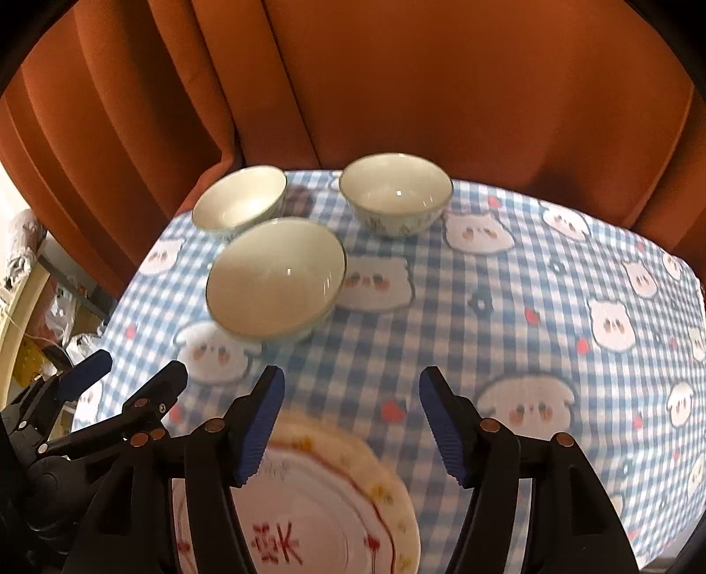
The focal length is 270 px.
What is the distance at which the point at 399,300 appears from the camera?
27.8 centimetres

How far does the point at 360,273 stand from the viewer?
0.299 meters

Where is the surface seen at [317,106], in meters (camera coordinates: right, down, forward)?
(-0.047, -0.277, 0.308)

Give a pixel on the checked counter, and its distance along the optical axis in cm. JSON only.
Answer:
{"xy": [507, 310], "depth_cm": 25.9}

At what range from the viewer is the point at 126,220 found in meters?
0.490

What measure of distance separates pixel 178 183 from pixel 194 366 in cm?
39.4

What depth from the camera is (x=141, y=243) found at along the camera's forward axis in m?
0.571

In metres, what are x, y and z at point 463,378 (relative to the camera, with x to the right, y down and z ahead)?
(0.104, 0.069, 0.229)

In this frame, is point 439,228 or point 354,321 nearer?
point 354,321

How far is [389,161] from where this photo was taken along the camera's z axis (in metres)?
0.307

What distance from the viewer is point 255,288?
10.25 inches

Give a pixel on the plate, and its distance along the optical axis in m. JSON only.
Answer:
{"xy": [308, 507], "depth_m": 0.160}

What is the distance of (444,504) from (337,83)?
0.478 meters

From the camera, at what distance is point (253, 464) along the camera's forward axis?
71mm

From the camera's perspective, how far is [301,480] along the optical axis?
16.4cm

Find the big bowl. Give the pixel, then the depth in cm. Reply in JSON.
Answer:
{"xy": [276, 281], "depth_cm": 26.5}

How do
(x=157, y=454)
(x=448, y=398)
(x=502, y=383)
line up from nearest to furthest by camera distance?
(x=157, y=454) < (x=448, y=398) < (x=502, y=383)

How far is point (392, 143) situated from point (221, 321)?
33.3 centimetres

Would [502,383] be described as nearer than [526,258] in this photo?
Yes
